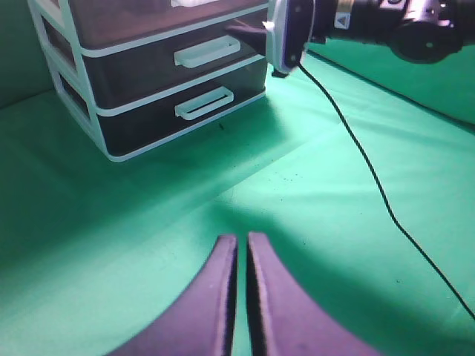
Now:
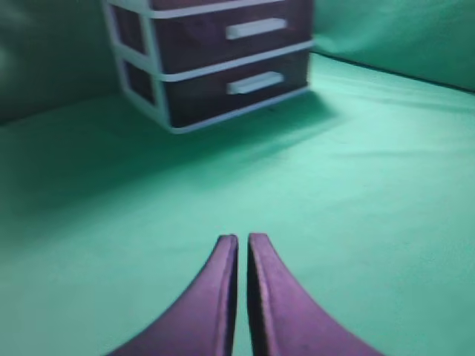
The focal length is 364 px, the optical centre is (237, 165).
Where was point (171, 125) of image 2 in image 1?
[110, 154]
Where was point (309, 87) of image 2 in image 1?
[264, 93]
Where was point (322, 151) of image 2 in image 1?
[267, 193]
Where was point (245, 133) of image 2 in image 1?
[191, 163]
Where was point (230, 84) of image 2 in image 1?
[176, 106]
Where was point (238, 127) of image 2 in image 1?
[185, 152]
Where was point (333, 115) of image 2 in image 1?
[284, 138]
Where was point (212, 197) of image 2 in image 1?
[149, 261]
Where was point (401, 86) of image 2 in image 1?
[358, 96]
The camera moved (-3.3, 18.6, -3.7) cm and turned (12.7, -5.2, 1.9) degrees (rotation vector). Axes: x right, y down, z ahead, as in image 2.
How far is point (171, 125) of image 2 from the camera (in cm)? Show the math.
In image 1: (110, 154)
Lens distortion: small
With the camera's turn undone = (110, 154) rotated by (-12.7, 5.2, -1.9) degrees = (145, 238)
Shift in y = 238 - 125 = 113 px
Pixels from centre = 238 - 165 = 73 px
Depth = (focal length * move down - pixels from centre * move ahead) / shift = (364 * 18.6 - 73 * (-3.7)) / 113 = (6770.4 - (-270.1)) / 113 = 7040.5 / 113 = 62.3 cm
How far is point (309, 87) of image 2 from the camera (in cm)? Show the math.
In image 1: (264, 93)
Lens distortion: small
With the camera's turn undone = (264, 93) rotated by (-12.7, 5.2, -1.9) degrees = (296, 173)
Shift in y = 173 - 87 = 86 px
Pixels from centre = 173 - 165 = 8 px
Depth = (focal length * move down - pixels from centre * move ahead) / shift = (364 * 18.6 - 8 * (-3.7)) / 86 = (6770.4 - (-29.6)) / 86 = 6800 / 86 = 79.1 cm
